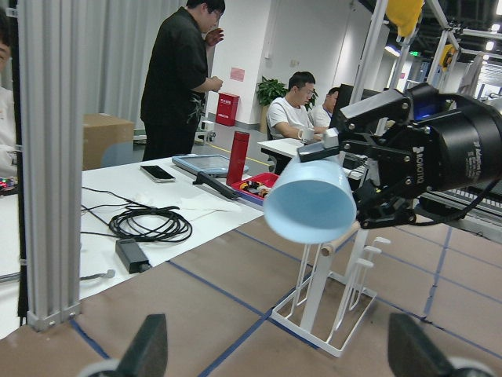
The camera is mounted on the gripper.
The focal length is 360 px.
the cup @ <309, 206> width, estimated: 9 centimeters
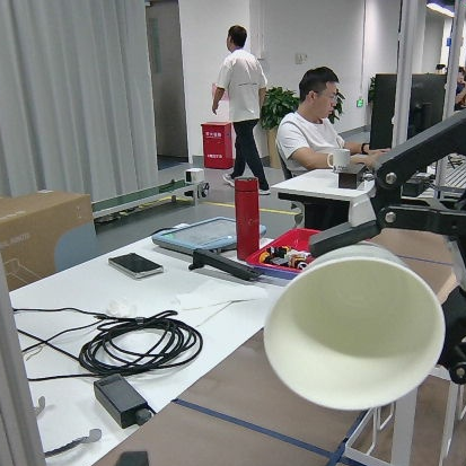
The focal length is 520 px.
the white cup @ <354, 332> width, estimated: 8 centimeters
